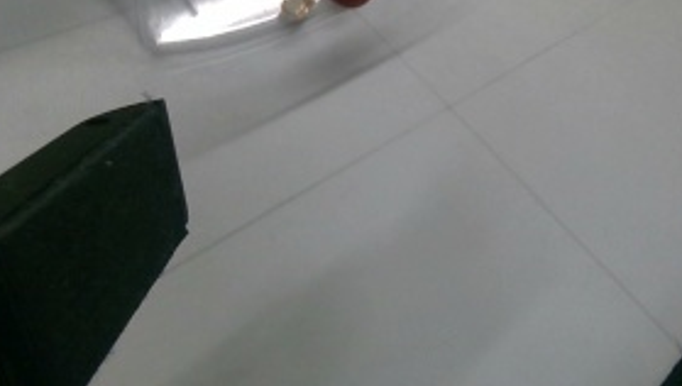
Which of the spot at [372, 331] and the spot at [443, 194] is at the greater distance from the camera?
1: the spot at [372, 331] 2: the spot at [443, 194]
2

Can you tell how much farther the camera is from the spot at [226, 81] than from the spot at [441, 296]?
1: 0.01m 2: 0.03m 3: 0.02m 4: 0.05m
2

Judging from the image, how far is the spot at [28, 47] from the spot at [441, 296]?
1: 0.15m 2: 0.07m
1

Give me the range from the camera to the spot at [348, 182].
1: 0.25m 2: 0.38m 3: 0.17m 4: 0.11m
3

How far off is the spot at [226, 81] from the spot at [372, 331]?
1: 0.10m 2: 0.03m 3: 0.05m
1

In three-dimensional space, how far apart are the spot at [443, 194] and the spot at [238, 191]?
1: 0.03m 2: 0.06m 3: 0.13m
2

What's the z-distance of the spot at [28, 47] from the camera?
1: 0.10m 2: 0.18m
2

